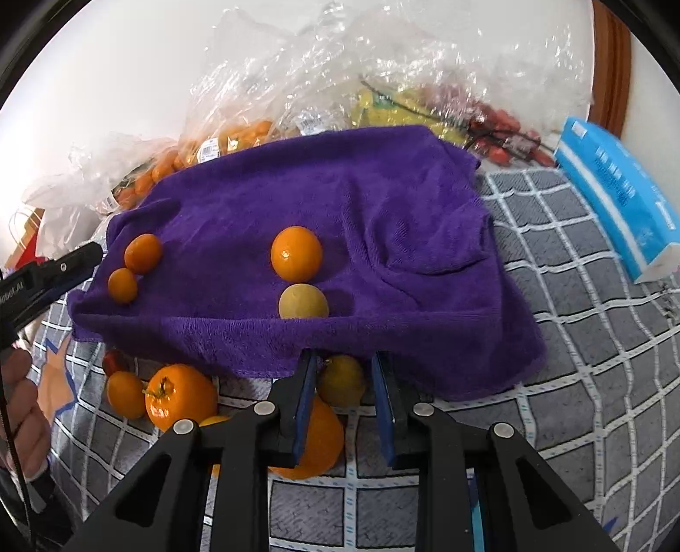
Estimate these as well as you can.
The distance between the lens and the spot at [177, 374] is 4 inches.
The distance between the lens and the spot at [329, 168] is 10 inches.
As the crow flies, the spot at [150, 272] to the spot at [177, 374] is 6 inches.
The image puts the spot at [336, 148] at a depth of 9 inches.
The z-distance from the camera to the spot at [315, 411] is 4 inches.
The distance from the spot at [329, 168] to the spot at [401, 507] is 10 inches.
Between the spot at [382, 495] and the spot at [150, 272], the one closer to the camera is the spot at [382, 495].
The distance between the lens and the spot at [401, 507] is 3 inches.
